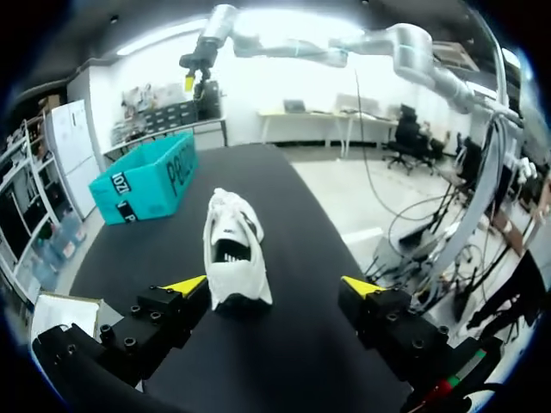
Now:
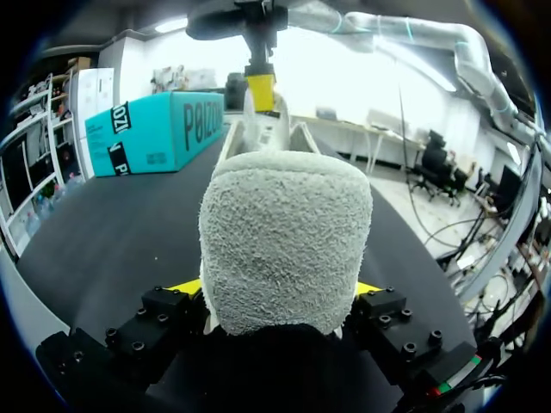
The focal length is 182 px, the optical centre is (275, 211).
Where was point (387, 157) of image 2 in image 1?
[361, 137]
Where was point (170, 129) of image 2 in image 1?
[161, 189]
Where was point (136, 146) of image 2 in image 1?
[139, 203]
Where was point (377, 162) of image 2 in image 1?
[351, 143]
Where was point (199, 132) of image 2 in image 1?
[181, 176]
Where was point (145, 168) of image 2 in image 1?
[149, 216]
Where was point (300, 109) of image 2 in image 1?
[268, 108]
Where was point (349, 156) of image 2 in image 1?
[323, 142]
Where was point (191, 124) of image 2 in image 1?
[174, 176]
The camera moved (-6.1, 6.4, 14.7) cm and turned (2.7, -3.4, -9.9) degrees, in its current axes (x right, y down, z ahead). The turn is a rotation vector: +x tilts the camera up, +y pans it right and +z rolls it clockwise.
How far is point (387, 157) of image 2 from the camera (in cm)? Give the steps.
Same point in image 1: (361, 137)
Lens distortion: too large to triangulate
Depth by eye ≈ 307.6 cm
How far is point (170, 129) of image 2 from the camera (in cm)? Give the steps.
Same point in image 1: (161, 189)
Lens distortion: too large to triangulate
Depth by eye ≈ 26.0 cm
